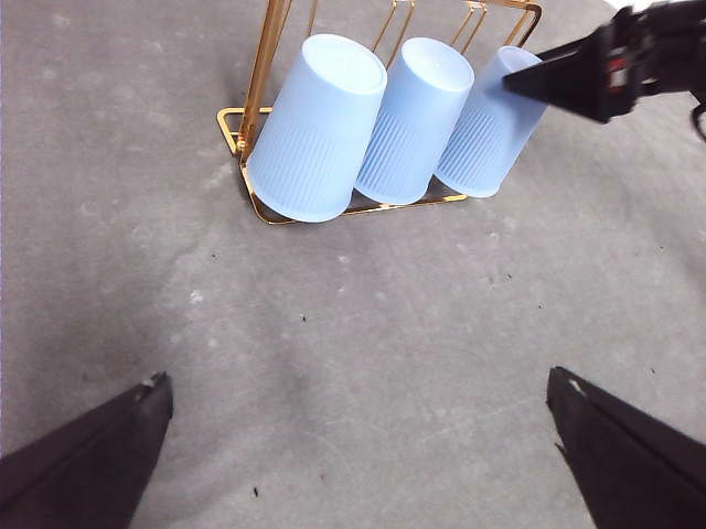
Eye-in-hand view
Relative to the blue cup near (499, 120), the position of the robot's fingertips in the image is lower.
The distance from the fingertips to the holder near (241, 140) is 337 mm.
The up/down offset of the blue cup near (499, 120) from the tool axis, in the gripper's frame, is 40 mm up.
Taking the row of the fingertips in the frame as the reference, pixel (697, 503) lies below it.
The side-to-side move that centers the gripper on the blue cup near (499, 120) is 107 mm right.
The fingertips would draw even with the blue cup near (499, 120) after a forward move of 304 mm.
